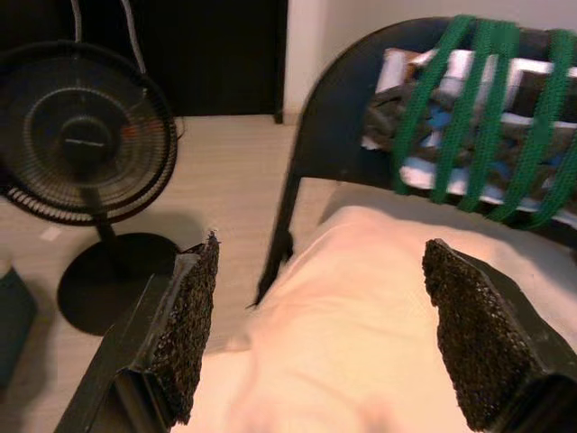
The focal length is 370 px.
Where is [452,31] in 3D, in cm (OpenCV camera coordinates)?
(15.0, -16.6, 33.1)

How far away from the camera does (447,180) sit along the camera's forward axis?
34.4 cm

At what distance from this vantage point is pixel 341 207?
462mm

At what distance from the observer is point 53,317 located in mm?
910

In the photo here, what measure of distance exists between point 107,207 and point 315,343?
60.8cm

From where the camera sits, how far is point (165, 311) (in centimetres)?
7.4

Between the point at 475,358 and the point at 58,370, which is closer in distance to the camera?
the point at 475,358

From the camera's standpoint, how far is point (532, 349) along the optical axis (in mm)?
66

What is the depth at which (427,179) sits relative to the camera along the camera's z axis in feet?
1.159

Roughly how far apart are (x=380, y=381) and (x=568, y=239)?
238 millimetres

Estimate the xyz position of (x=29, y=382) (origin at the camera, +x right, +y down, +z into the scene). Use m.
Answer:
(-0.580, 0.378, 0.820)

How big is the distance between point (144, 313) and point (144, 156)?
2.334 ft

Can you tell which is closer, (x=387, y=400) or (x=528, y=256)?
(x=387, y=400)

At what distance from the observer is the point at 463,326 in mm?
87

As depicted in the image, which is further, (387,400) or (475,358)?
(387,400)

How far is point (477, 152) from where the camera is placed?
0.321 meters

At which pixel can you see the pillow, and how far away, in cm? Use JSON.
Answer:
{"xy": [361, 271], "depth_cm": 34.5}

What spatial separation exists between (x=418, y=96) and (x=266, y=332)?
252 millimetres
